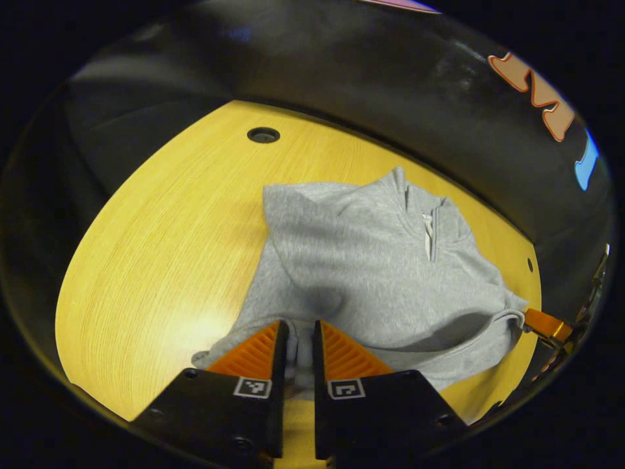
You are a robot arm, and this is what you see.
Question: camera distance: the yellow counter at (161, 261) less than the spot at pixel (184, 190)?
A) No B) Yes
Answer: B

Question: camera distance: the spot at pixel (286, 336) less than the spot at pixel (398, 105)?
A) No B) Yes
Answer: B

Question: camera distance: the spot at pixel (400, 248) less than the spot at pixel (458, 190)?
A) Yes B) No
Answer: A

Question: camera distance: the spot at pixel (204, 259) less than the spot at pixel (374, 115)?
A) Yes B) No
Answer: A

